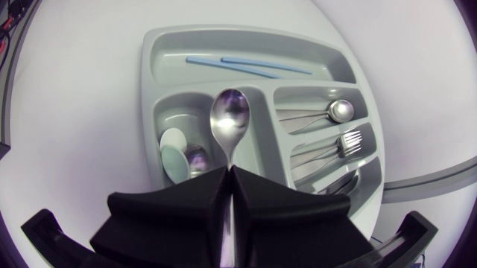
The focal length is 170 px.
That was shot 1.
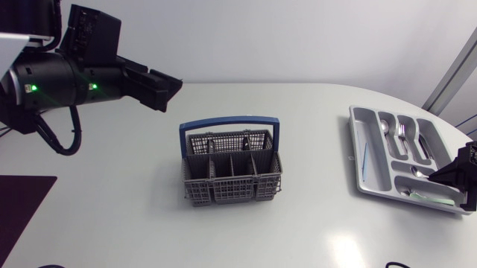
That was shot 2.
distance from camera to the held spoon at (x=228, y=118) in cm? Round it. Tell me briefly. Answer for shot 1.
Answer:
Close to 11 cm.
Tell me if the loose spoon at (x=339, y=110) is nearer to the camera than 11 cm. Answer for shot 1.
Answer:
no
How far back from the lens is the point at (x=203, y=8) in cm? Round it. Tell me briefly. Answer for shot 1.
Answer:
It's roughly 24 cm from the lens.
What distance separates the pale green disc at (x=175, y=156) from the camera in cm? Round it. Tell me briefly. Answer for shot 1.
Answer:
Depth: 15 cm.
